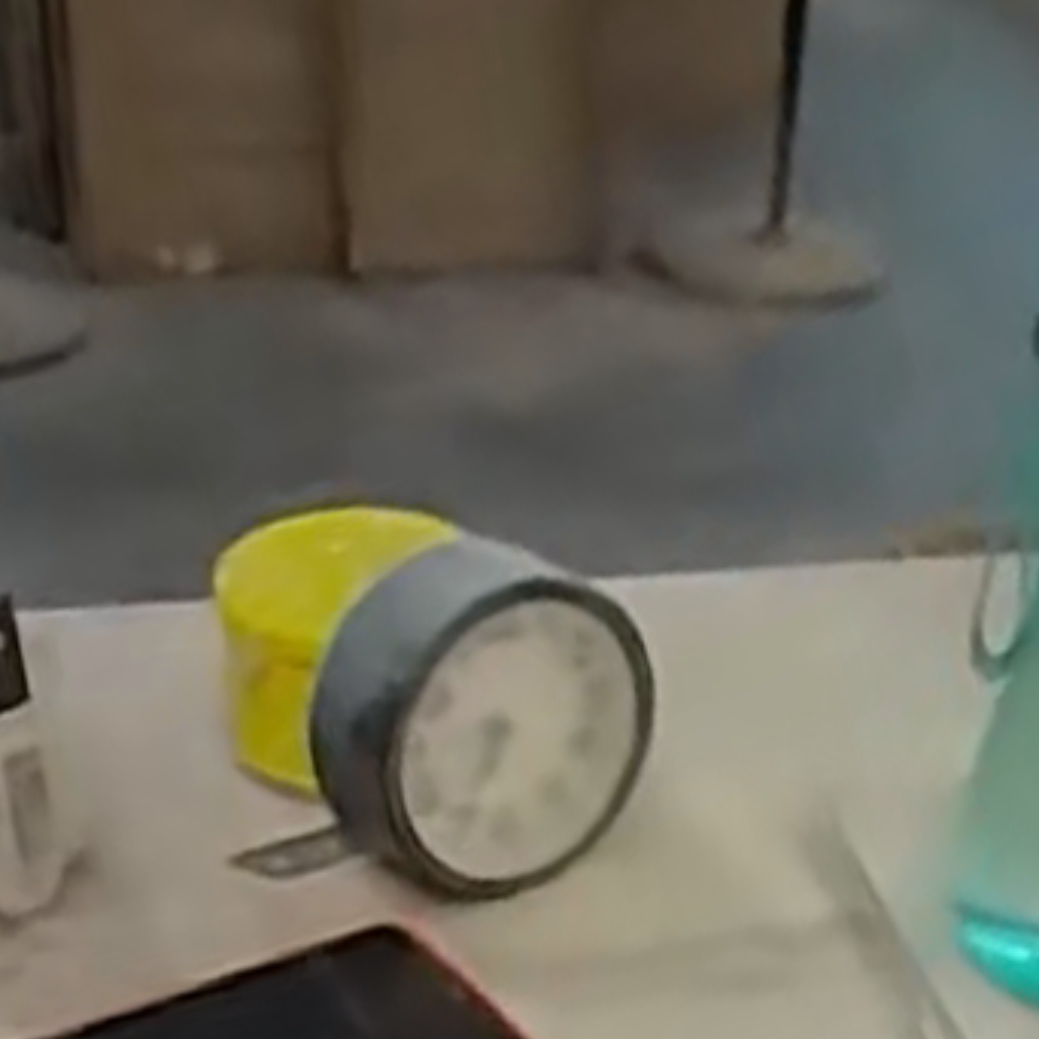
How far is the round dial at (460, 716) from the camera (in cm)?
65.4
